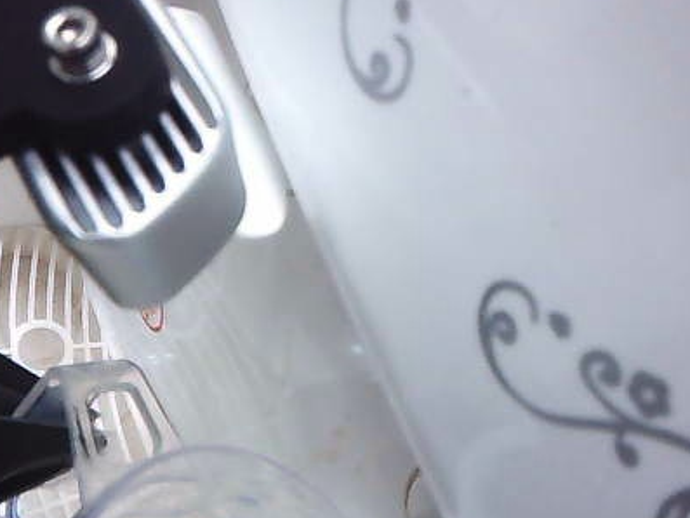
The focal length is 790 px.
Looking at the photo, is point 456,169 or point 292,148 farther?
point 292,148

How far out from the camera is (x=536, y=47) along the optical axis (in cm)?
7.8

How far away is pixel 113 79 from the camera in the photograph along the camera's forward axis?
0.266ft

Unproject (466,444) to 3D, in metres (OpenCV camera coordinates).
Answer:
(0.015, 0.023, 0.097)

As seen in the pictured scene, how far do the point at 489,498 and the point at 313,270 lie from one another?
10.1 cm

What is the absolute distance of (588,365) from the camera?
80 mm

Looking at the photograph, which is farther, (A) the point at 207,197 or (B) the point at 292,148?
(B) the point at 292,148

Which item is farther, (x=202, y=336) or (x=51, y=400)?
(x=202, y=336)

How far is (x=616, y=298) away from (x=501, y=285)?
0.01 m

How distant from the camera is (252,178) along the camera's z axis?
0.12m

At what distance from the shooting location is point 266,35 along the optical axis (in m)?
0.11

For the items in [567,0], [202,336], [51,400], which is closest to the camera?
[567,0]

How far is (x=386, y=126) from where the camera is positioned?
0.318 feet

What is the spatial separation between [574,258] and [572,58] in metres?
0.02

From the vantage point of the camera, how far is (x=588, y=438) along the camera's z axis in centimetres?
8.2

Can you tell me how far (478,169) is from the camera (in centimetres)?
8.7

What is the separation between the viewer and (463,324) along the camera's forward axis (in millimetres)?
93

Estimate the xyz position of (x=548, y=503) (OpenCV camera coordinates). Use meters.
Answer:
(0.023, 0.027, 0.088)

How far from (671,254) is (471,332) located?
27 mm

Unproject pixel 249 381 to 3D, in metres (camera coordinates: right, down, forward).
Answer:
(-0.028, 0.036, 0.231)

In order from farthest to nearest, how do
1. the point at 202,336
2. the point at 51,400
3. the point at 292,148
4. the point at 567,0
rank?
the point at 202,336 > the point at 51,400 > the point at 292,148 > the point at 567,0

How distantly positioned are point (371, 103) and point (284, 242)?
0.10 meters
